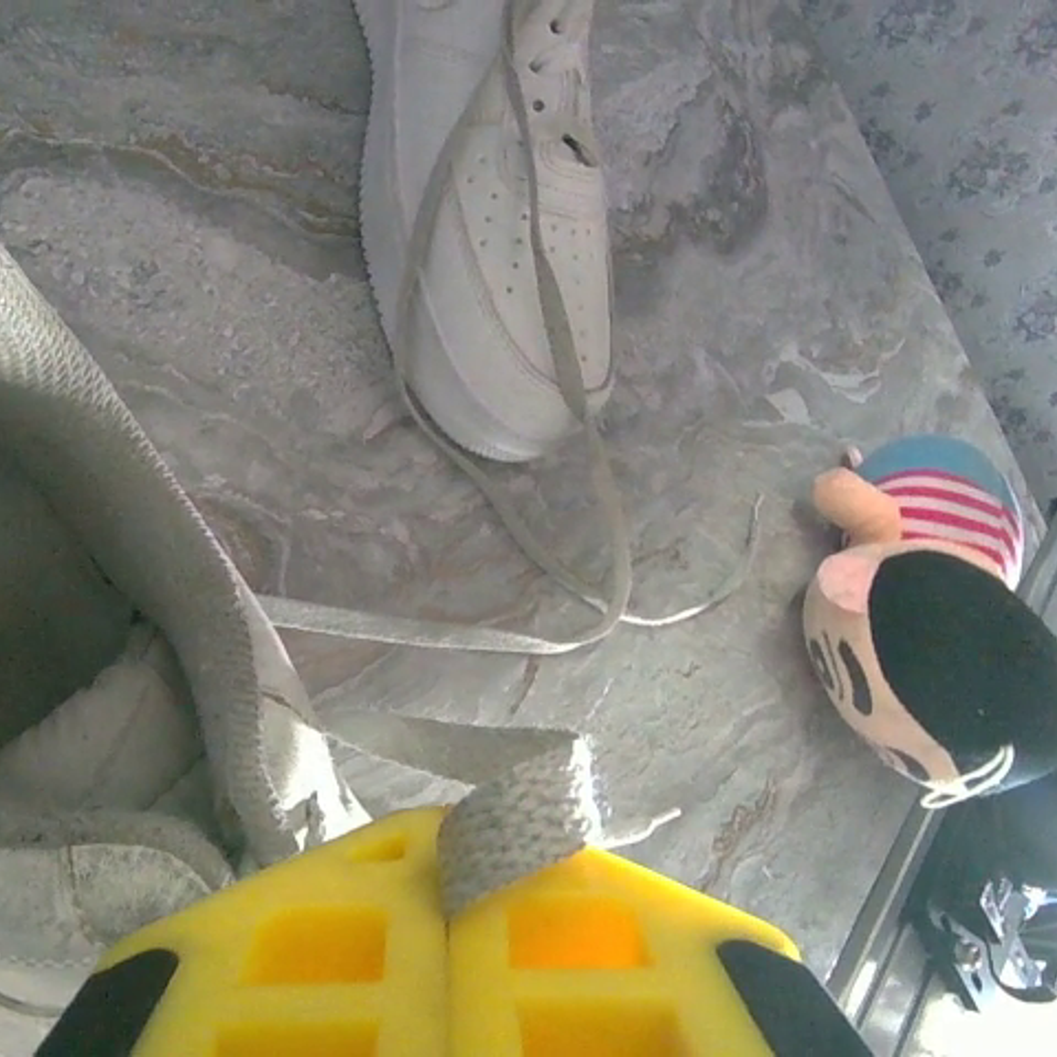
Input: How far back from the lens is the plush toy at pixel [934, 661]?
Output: About 339 mm
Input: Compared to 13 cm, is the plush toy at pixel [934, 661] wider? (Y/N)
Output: N
